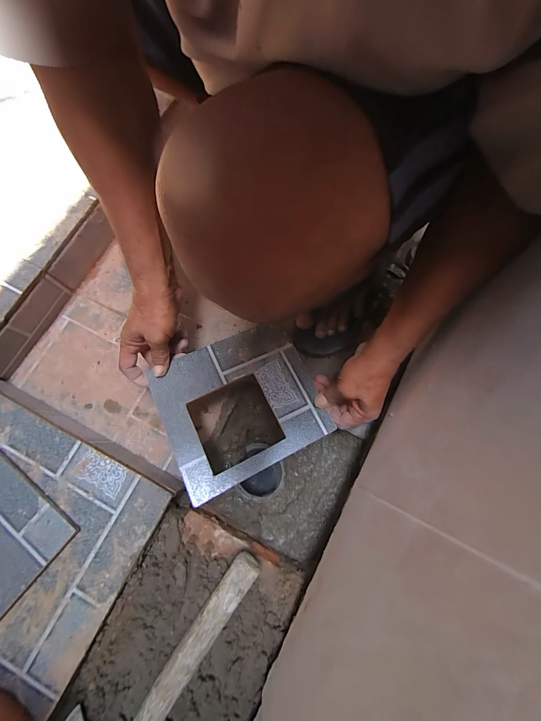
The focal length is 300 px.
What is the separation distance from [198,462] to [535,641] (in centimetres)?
35.1

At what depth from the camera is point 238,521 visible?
19.13 inches

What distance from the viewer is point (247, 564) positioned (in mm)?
378

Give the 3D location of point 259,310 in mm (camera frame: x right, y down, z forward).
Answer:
(-8, -36, 216)

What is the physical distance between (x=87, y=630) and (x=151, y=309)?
411 mm

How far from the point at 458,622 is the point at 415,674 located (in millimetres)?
40

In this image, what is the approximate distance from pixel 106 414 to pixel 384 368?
456mm

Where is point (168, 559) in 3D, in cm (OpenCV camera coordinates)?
(-14.3, 28.0, 42.1)

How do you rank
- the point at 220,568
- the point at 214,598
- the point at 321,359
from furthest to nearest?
the point at 321,359 > the point at 220,568 > the point at 214,598

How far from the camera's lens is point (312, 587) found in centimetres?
36.3

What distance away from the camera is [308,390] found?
1.494 feet

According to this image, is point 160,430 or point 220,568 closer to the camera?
point 220,568

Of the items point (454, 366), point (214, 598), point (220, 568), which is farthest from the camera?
point (220, 568)

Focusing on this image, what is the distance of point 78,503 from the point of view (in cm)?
40.9

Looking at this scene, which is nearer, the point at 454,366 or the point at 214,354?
the point at 454,366

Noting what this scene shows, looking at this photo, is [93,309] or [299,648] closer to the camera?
[299,648]

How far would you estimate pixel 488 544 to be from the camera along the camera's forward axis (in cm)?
15.6

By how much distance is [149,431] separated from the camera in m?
0.514

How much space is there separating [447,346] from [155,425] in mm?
455

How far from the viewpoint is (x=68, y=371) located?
53.2cm

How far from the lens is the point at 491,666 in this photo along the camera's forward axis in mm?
124

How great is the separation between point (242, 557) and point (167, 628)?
0.141m

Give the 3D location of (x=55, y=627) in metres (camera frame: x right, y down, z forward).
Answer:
(-0.270, 0.336, 0.376)
